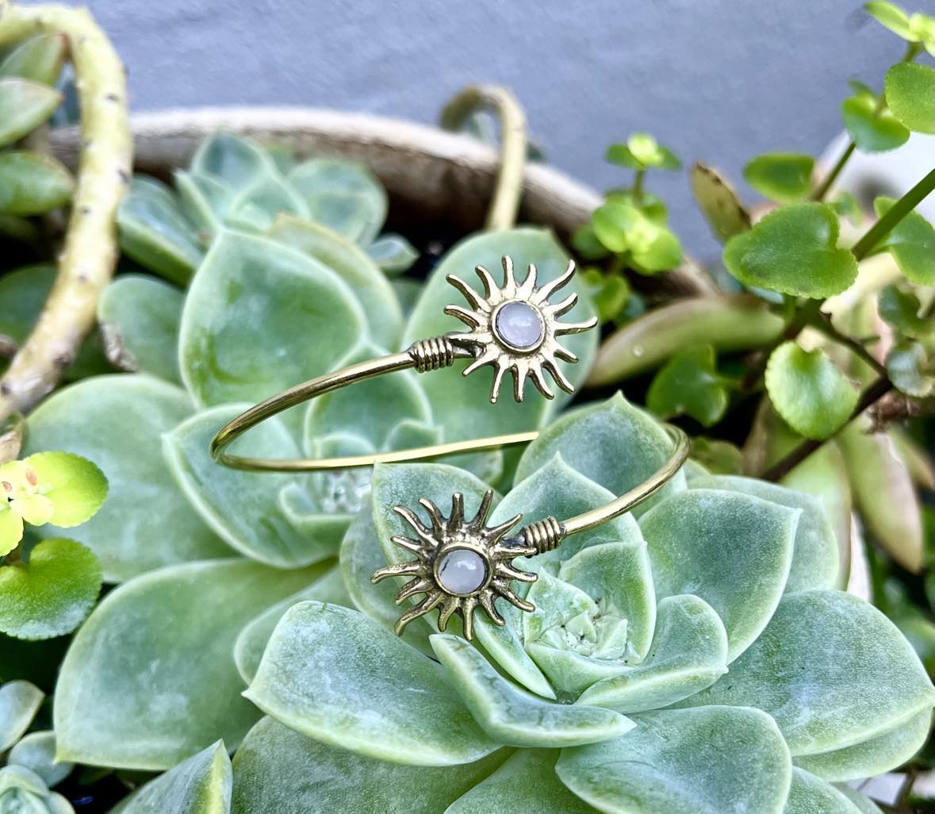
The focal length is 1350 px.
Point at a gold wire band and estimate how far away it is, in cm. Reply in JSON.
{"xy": [423, 364], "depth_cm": 18.2}
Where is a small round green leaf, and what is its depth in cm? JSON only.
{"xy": [793, 253], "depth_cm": 19.5}
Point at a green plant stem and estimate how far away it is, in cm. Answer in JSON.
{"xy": [507, 145], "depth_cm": 25.5}
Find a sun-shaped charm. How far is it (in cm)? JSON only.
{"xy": [458, 563], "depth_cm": 17.3}
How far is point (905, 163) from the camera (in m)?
0.300
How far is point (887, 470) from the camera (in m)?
0.226
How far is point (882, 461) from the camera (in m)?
0.226
